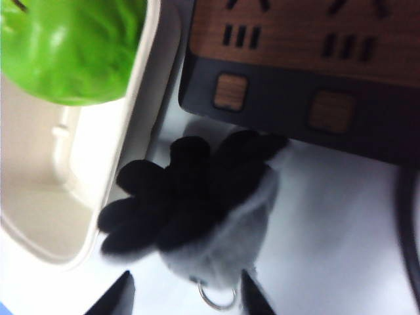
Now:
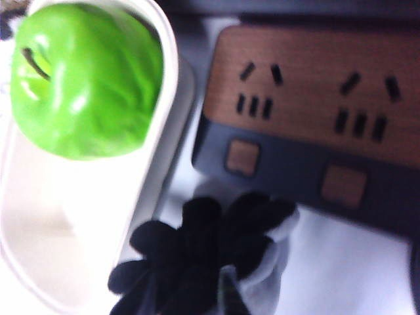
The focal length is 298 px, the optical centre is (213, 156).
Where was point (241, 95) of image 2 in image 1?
[227, 26]
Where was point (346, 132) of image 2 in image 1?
[334, 55]
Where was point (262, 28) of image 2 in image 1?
out of view
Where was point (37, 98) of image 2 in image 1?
[15, 33]
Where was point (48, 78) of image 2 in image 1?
[25, 9]
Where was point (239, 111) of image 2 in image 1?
[226, 43]
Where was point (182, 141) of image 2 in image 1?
[170, 88]
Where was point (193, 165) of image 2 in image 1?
[181, 103]
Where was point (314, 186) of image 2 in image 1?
[302, 114]
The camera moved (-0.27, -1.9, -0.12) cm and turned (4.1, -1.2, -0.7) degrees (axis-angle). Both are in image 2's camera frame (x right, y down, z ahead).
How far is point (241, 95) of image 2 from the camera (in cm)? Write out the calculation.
Match in image 1: (227, 26)
Lens distortion: small
Corrected for the turn = (227, 26) rotated by (-4.1, 1.2, 0.7) degrees = (234, 51)
Disparity in y = 51 - 95 = -44 px
Pixels from centre = 51 - 156 = -105 px
Depth = (focal length × move down - pixels from centre × move ahead) / disparity = (298 × (-1.9) - (-105) × (-0.12)) / (-44) = (-566.2 - 12.6) / (-44) = -578.8 / (-44) = 13.2 cm
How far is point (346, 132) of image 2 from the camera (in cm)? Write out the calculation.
Match in image 1: (334, 55)
Lens distortion: small
Corrected for the turn = (334, 55) rotated by (-4.1, 1.2, 0.7) degrees = (340, 79)
Disparity in y = 79 - 132 = -53 px
Pixels from centre = 79 - 156 = -77 px
Depth = (focal length × move down - pixels from centre × move ahead) / disparity = (298 × (-1.9) - (-77) × (-0.12)) / (-53) = (-566.2 - 9.24) / (-53) = -575.44 / (-53) = 10.9 cm
